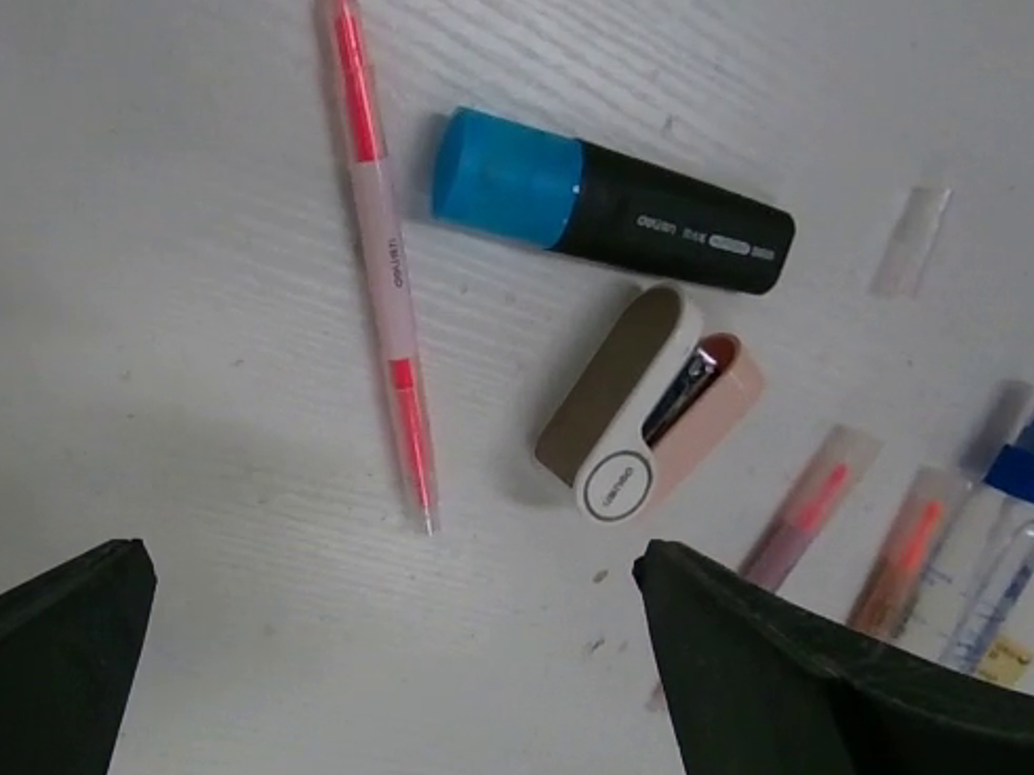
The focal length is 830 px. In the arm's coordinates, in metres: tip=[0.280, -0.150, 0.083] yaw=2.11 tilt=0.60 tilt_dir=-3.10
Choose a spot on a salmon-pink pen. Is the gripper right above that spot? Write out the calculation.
Salmon-pink pen: at (371, 175)
Spot straight below the gripper: (314, 428)
Offset right in the picture ≈ 0.016 m
Offset up in the picture ≈ 0.063 m
Picture right, in the arm's axes = (cos(yaw), sin(yaw)) = (cos(2.11), sin(2.11)) = (-0.513, 0.858)
Picture up, in the arm's axes = (-sin(yaw), cos(yaw)) = (-0.858, -0.513)
Move = offset right · picture right + offset up · picture up = 0.016 · (-0.513, 0.858) + 0.063 · (-0.858, -0.513) = (-0.062, -0.019) m
Target = tip + move = (0.280, -0.150) + (-0.062, -0.019) = (0.218, -0.169) m
Distance to move = √((-0.062)² + (-0.019)²) = 0.065 m
Lined up (within 0.02 m)? 0.065 ≥ 0.02, so no
